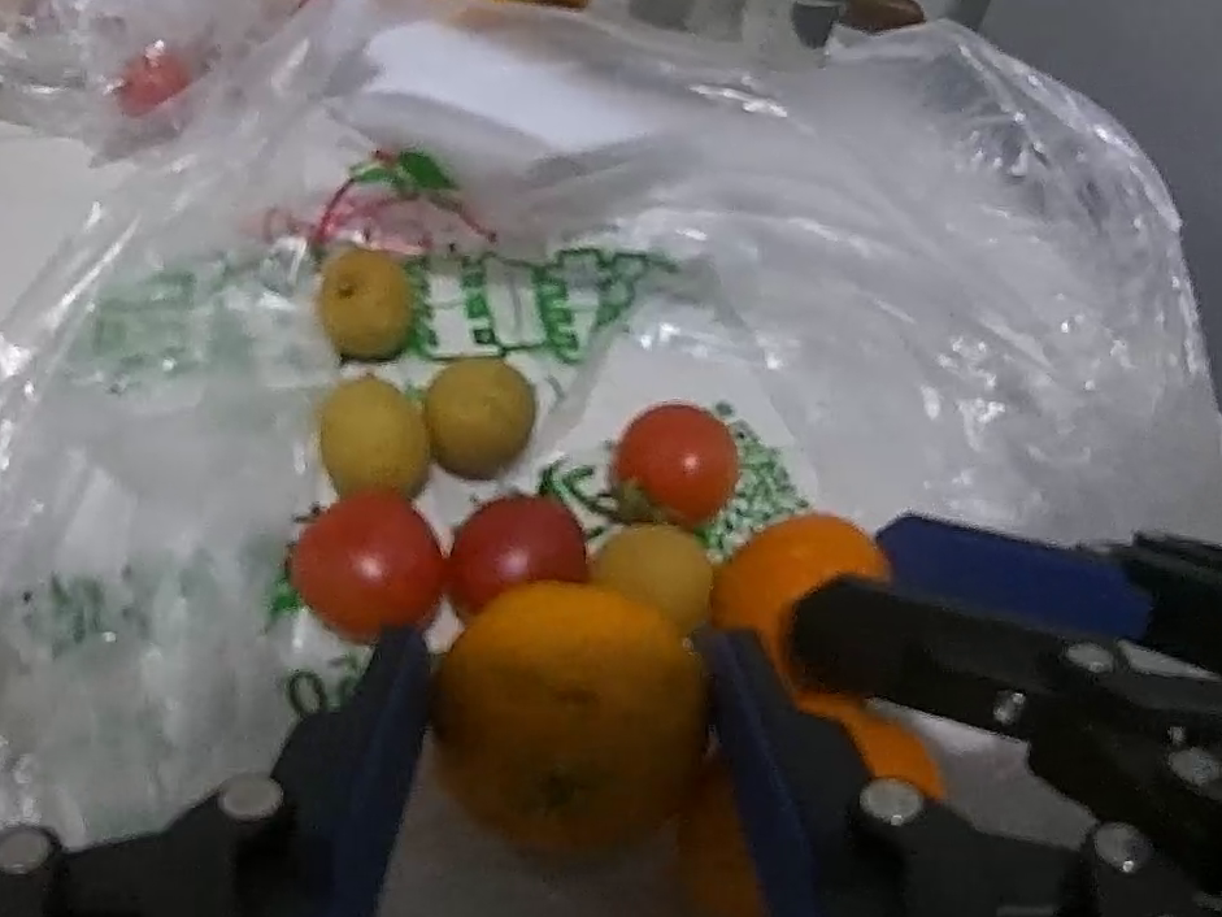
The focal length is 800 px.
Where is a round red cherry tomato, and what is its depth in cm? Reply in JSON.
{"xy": [673, 460], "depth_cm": 16.7}
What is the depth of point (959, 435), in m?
0.206
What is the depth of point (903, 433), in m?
0.211
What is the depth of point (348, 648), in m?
0.147
